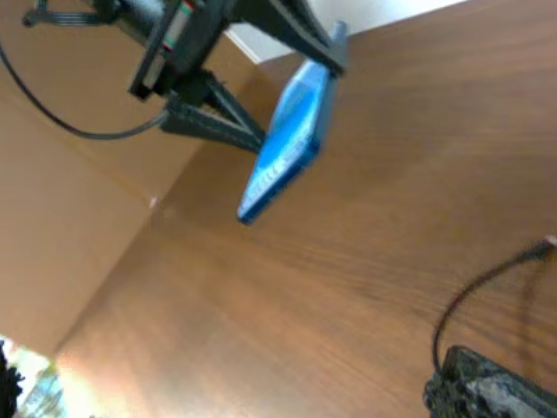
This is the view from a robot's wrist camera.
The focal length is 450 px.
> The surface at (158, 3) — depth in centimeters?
24.9
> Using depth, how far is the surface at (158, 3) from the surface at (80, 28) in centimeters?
71.4
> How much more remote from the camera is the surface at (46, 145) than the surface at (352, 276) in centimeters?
37.5
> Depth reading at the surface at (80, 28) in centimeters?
84.1
